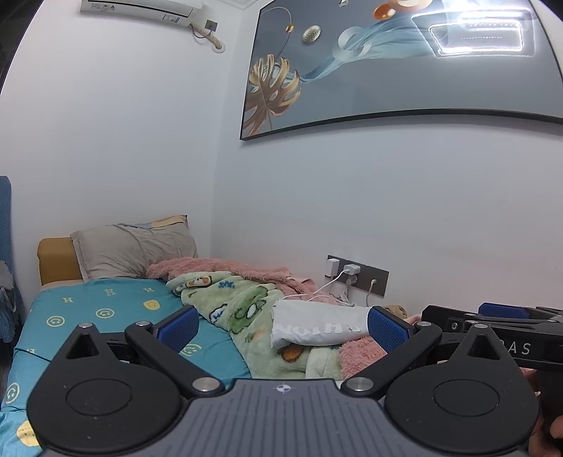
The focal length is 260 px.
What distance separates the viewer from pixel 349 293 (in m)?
0.909

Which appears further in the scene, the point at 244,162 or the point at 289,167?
the point at 244,162

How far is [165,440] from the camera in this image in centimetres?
3.8

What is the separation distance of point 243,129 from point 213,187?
1.522 feet

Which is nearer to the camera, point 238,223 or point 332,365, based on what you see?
point 332,365

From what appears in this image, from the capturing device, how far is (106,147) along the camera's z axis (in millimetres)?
1137

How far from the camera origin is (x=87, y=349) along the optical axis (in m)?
0.072

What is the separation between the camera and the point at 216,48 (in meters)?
1.404

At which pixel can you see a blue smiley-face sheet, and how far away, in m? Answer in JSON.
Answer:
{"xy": [105, 309], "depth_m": 0.785}

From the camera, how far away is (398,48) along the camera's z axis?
666 mm

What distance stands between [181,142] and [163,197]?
35.5cm

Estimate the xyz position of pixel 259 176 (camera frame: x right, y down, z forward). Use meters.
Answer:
(-0.125, -0.340, 1.291)

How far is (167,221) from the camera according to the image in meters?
1.404

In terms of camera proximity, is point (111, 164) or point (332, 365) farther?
point (111, 164)

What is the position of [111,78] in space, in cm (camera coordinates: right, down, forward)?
(-99.5, -96.0, 103.4)

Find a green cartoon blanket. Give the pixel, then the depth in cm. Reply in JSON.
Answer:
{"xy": [246, 309], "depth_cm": 81.7}

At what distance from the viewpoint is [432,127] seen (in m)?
0.663

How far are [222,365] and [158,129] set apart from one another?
134.6 cm

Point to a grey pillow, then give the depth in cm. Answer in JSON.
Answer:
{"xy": [133, 249], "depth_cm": 116.2}

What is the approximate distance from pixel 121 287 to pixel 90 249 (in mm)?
280
